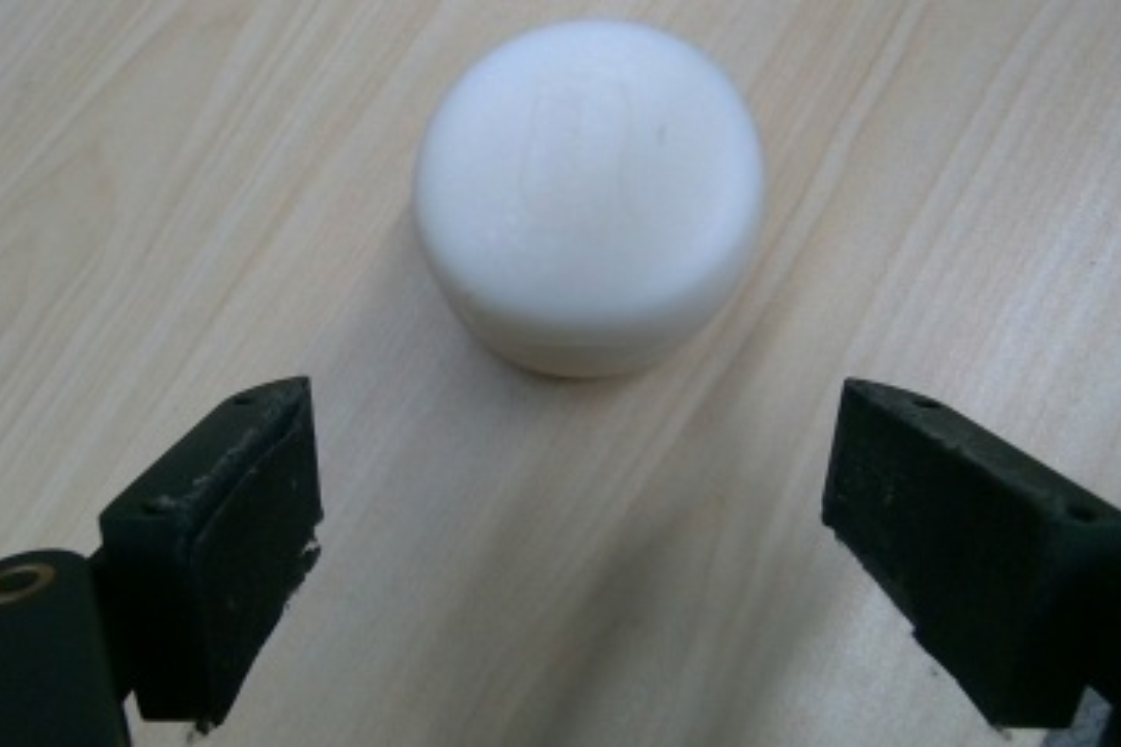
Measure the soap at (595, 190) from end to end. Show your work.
True size ≈ 6.3 cm
Opposite edges: (450, 299), (734, 86)
Size in the image = √((734 − 450)² + (299 − 86)²) = 355 px
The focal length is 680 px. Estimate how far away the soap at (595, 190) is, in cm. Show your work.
Depth = focal length × true size / size in the image = 680 × 6.3 / 355 = 12.1 cm
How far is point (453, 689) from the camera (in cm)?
13.5
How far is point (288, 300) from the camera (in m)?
0.160
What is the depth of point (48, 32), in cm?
19.3
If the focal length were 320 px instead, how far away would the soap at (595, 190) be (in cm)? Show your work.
Depth = focal length × true size / size in the image = 320 × 6.3 / 355 = 5.7 cm
